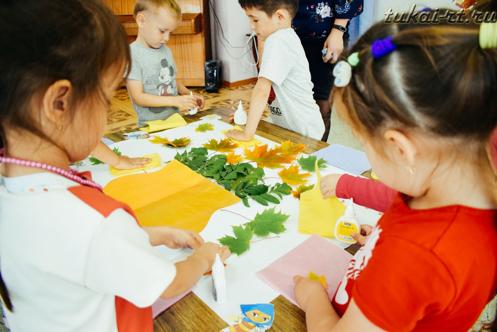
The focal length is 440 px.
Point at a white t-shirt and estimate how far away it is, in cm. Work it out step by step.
Pixel: (290, 84)
Edge pixels: (275, 32), (304, 134)
Span in pixels = √((304 - 275)² + (134 - 32)²) = 106 px
Actual span ≈ 37.2 cm
Distance from the camera = focal length × actual span / span in pixels = 440 × 37.2 / 106 = 154.4 cm
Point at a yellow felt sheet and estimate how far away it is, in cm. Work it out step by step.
Pixel: (171, 197)
Edge pixels: (103, 189), (238, 201)
Span in pixels = √((238 - 103)² + (201 - 189)²) = 136 px
Actual span ≈ 33.1 cm
Distance from the camera = focal length × actual span / span in pixels = 440 × 33.1 / 136 = 107.1 cm
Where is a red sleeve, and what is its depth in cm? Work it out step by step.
Pixel: (366, 192)
Edge pixels: (336, 183), (393, 200)
Span in pixels = √((393 - 336)² + (200 - 183)²) = 59 px
Actual span ≈ 12.8 cm
Distance from the camera = focal length × actual span / span in pixels = 440 × 12.8 / 59 = 95.5 cm
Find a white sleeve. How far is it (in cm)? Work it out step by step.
Pixel: (126, 262)
Edge pixels: (101, 226), (156, 299)
Span in pixels = √((156 - 101)² + (299 - 226)²) = 91 px
Actual span ≈ 12.8 cm
Distance from the camera = focal length × actual span / span in pixels = 440 × 12.8 / 91 = 61.9 cm
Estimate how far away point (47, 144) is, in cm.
65.8
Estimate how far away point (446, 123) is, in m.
0.583
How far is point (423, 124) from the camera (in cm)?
59.5
